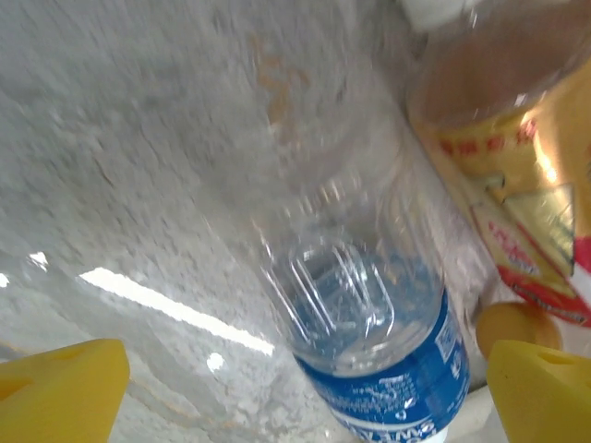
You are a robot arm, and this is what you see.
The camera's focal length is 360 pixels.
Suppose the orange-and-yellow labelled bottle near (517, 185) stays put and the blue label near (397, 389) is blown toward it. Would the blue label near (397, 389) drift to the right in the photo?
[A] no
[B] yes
[B]

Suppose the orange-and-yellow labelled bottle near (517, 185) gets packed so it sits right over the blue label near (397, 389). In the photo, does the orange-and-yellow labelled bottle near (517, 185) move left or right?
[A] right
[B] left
[B]

